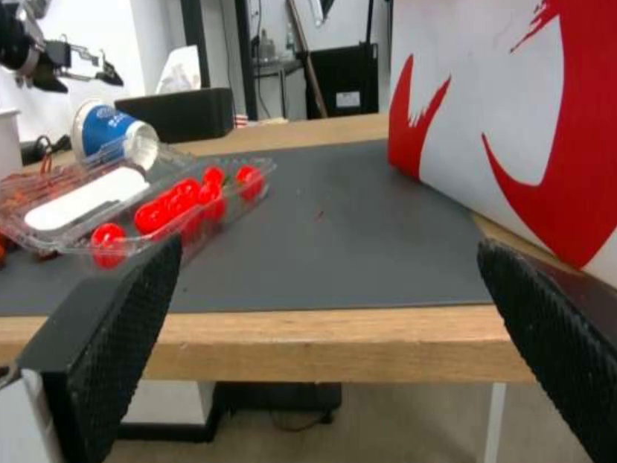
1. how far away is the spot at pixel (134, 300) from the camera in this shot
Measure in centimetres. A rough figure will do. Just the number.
9
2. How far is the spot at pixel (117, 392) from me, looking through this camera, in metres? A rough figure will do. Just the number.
0.08
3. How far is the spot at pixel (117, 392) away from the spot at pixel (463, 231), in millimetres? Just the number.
262
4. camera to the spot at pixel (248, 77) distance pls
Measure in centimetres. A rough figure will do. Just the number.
126
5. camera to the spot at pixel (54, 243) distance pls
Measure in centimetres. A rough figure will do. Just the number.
28
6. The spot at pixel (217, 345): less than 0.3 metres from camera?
Yep
